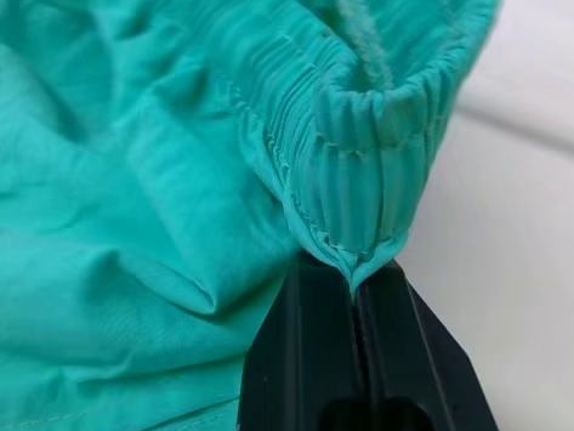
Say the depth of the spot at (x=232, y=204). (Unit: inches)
The depth is 3.8 inches.
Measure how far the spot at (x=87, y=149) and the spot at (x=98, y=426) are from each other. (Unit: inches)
Estimated: 2.5 inches.
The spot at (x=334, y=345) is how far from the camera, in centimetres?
Somewhere near 6.5 centimetres.
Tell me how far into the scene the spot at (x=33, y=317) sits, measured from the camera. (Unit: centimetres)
Roughly 9.1 centimetres from the viewpoint.
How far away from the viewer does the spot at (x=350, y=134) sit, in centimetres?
The camera is 6.4 centimetres from the spot at (x=350, y=134).
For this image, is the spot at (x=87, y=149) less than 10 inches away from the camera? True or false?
True
